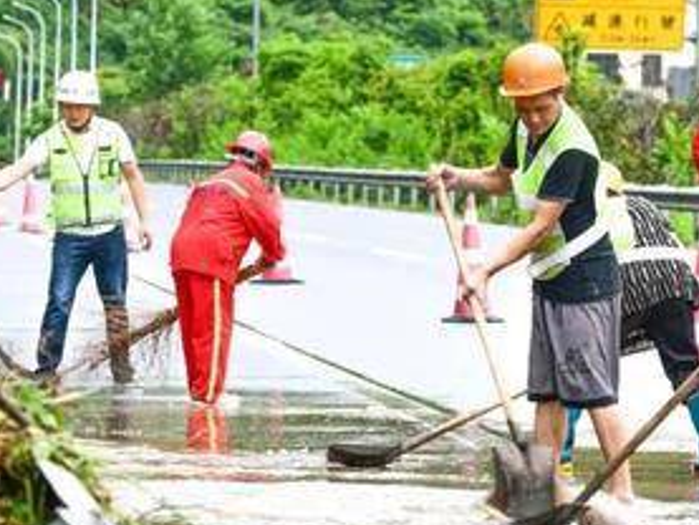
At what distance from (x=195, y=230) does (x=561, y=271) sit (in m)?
6.22

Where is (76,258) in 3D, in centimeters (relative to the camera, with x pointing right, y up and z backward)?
(-149, 2, -2789)

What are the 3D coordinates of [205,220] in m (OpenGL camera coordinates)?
(-0.70, 0.20, -24.93)

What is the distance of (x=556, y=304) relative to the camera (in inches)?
748

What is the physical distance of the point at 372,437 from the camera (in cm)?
2280

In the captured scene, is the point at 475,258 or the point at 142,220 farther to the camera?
the point at 475,258

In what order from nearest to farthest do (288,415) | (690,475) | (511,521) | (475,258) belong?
(511,521) < (690,475) < (288,415) < (475,258)

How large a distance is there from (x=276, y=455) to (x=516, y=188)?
286 centimetres

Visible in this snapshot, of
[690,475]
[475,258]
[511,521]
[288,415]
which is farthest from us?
[475,258]

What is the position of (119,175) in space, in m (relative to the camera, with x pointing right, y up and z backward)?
(-1.26, 0.48, -28.09)

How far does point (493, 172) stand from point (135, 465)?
6.70 feet

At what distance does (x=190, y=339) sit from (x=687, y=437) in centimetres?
270

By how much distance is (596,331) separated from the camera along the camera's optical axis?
1887 centimetres

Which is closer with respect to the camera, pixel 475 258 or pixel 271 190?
pixel 271 190

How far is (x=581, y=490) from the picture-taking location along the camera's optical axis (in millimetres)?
18233

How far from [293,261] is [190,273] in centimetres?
2833

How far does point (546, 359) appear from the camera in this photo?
19.0m

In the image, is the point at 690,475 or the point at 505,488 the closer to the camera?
the point at 505,488

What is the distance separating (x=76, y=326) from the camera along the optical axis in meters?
36.0

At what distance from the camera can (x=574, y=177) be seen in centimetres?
1866

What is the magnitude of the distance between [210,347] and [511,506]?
7.31m

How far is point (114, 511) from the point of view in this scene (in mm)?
10430

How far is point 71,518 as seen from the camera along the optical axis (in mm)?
8303
